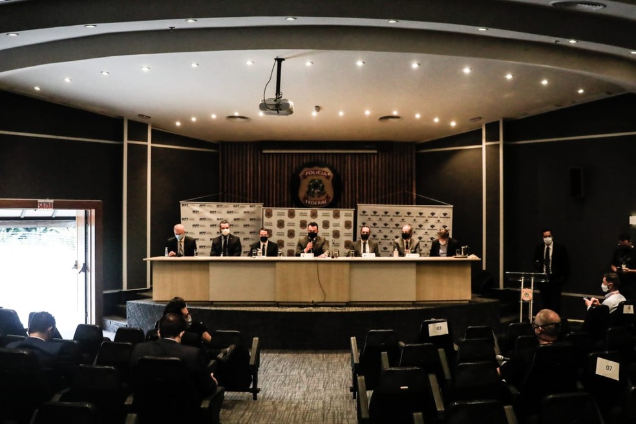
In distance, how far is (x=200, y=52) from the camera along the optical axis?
21.7 ft

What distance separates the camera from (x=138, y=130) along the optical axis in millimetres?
10719

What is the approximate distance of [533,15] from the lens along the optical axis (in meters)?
6.17

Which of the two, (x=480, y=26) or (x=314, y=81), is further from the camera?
(x=314, y=81)

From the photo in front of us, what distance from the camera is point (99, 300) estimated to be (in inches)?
385

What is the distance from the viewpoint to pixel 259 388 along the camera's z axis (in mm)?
5496

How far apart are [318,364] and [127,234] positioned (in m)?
5.47

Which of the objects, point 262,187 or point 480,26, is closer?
point 480,26

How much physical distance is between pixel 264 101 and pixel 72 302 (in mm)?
5697

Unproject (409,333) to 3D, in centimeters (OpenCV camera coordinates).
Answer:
(131, 173, 759)

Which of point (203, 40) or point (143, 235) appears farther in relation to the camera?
point (143, 235)

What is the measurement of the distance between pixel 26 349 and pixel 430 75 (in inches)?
240

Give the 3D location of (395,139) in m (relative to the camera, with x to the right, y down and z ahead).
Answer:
(1.83, -1.72, 12.59)

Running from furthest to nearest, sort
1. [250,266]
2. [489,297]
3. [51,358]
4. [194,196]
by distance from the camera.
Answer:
[194,196], [489,297], [250,266], [51,358]

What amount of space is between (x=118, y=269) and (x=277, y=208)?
3.67 meters

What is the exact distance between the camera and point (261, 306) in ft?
25.4

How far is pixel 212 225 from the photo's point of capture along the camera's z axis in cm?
1170

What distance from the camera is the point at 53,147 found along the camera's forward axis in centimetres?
948

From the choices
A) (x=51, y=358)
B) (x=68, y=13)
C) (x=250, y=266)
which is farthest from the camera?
(x=250, y=266)

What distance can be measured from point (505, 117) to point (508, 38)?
3904 millimetres

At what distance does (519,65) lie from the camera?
23.2ft

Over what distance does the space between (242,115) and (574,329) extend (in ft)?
22.3

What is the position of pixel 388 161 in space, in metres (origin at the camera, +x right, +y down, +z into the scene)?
(1.71, -1.22, 12.95)
